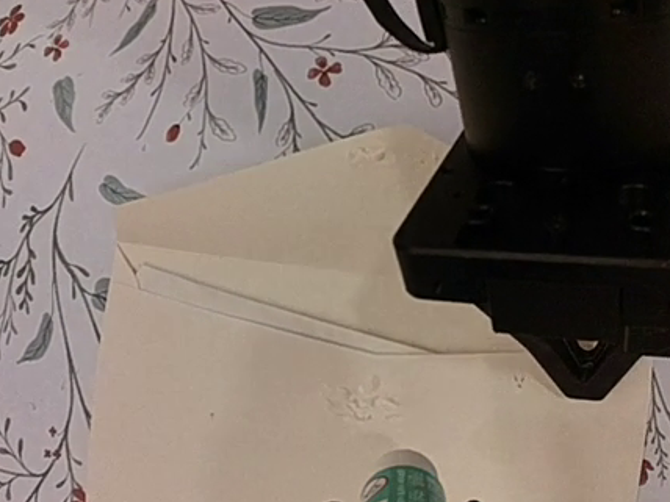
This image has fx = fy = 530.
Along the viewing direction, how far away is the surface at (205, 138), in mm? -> Around 215 millimeters.
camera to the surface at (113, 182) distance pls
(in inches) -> I'd estimate 8.5 inches.
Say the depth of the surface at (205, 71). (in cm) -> Looks like 22.1 centimeters.
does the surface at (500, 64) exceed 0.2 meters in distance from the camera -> Nope
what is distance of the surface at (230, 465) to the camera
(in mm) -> That's 188 millimeters.
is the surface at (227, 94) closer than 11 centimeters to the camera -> Nope
